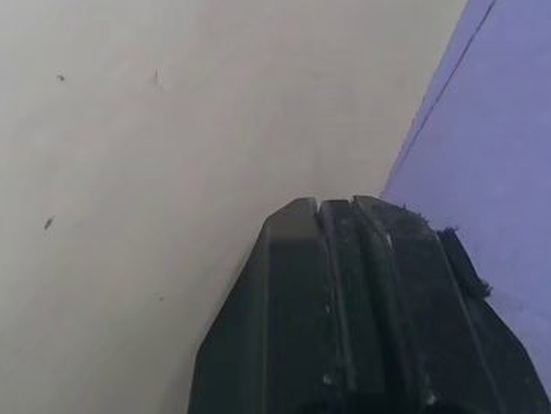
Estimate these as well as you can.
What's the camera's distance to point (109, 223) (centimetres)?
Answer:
It's 10.1 cm away.
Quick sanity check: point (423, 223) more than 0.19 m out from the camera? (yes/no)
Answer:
no
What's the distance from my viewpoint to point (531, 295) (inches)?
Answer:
3.6 in from the camera.
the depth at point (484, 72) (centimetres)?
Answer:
The depth is 11.5 cm.
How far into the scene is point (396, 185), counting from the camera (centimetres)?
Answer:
Its depth is about 10.6 cm.
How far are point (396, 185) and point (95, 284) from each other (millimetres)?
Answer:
It comes to 53 mm.
